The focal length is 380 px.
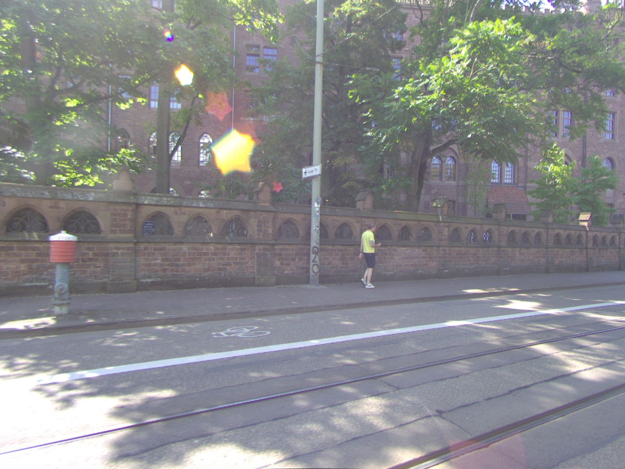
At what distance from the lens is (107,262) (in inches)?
340

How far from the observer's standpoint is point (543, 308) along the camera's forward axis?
8.43m

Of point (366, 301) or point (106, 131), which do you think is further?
point (106, 131)

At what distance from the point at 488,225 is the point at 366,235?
7.25 m

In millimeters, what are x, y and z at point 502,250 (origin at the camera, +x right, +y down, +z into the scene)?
(7887, 651, 15897)

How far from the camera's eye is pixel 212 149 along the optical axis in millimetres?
27896

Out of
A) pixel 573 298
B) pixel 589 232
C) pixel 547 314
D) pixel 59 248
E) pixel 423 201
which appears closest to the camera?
pixel 59 248

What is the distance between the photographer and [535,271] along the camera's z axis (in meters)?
16.2

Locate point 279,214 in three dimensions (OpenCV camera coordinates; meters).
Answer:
(-0.92, -0.53, 10.84)

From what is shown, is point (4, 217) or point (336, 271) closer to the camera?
point (4, 217)

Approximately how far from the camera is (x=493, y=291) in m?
11.4

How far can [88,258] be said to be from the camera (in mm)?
8541

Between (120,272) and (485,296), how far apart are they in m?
9.17

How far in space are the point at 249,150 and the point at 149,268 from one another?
549cm

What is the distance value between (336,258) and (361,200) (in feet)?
6.56

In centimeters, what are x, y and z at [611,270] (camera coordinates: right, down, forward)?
(1409, 164, 1801)

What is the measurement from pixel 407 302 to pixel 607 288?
8.15m

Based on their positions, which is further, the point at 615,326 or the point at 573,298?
the point at 573,298

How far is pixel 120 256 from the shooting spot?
8.72 m

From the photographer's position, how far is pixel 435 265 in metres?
13.9

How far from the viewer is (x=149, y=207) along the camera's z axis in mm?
9124

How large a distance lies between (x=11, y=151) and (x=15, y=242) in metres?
3.29

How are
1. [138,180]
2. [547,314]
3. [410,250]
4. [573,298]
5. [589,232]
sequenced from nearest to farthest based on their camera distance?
[547,314] < [573,298] < [410,250] < [589,232] < [138,180]
